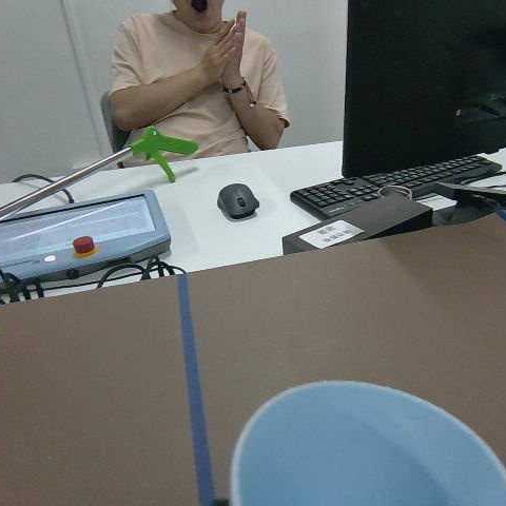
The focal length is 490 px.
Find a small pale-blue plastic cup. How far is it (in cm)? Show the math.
Position in the image: (329, 443)
Edges: (237, 443), (485, 443)
Size in pixels = 485 − 237 = 248 px
Real size ≈ 8.8 cm
Depth = focal length × real size / size in pixels = 490 × 8.8 / 248 = 17.4 cm
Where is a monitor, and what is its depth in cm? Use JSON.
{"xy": [442, 79], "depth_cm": 64.7}
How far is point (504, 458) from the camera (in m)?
0.320
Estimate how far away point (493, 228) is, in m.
0.600
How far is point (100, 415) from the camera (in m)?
0.360
